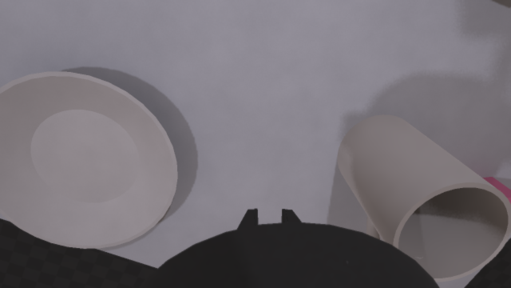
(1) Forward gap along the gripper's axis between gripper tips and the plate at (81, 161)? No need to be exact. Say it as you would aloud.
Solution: One hundred twenty-seven millimetres
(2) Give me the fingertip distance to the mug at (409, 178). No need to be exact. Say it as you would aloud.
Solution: One hundred millimetres
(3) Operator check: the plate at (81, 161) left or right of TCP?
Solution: Left
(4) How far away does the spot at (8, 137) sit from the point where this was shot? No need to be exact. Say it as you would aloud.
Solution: Two hundred fifty-four millimetres
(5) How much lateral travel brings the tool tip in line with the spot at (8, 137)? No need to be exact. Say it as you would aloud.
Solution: Left one hundred eighty-one millimetres
